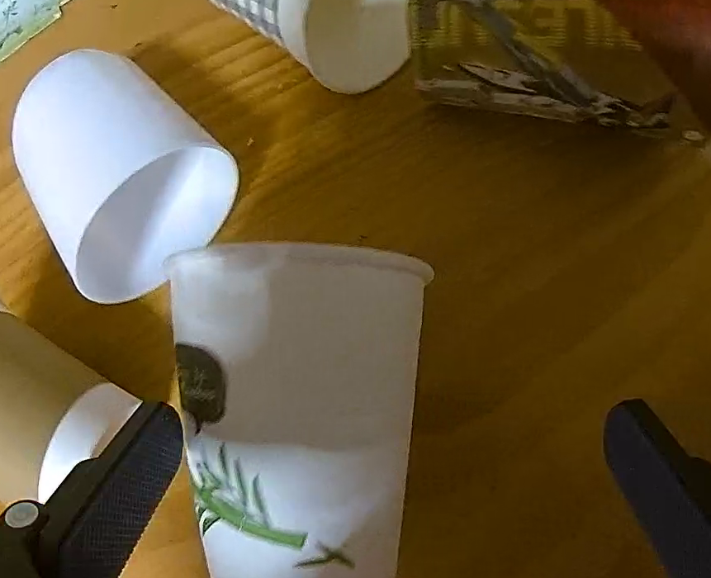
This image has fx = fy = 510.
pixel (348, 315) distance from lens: 10.5 cm
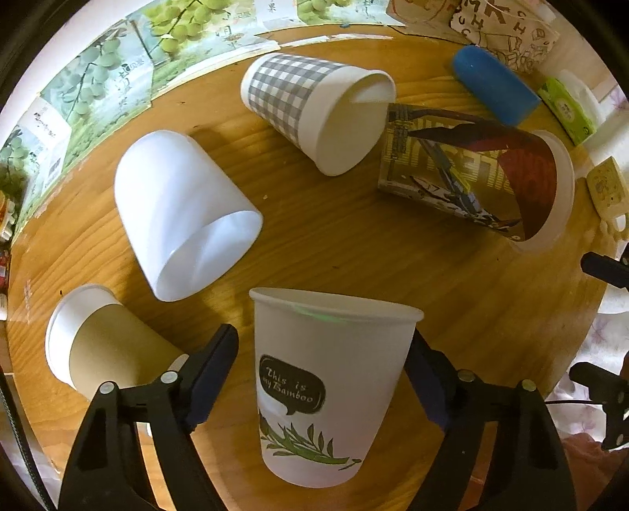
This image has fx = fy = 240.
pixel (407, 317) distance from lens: 7.7 cm
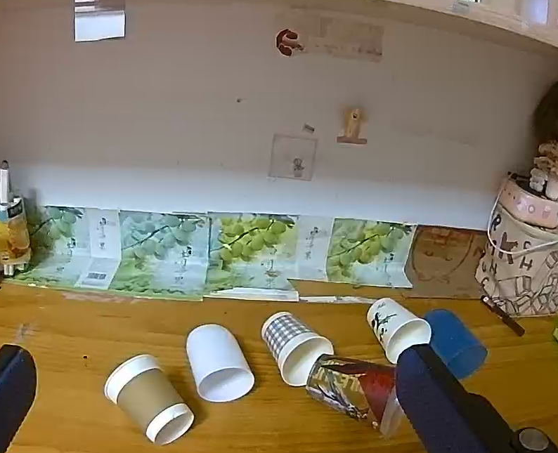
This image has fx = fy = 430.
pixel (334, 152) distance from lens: 68.8 cm
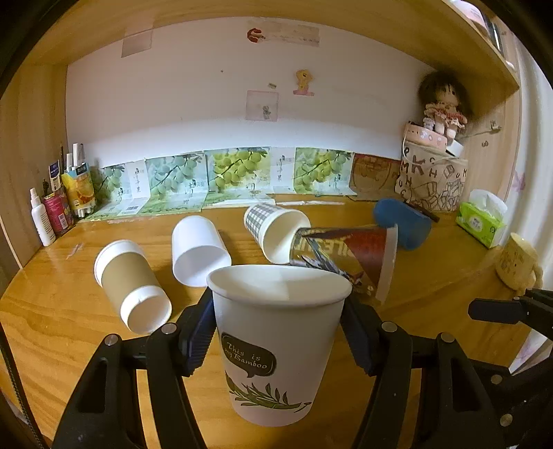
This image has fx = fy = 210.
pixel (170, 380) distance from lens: 4.6 cm
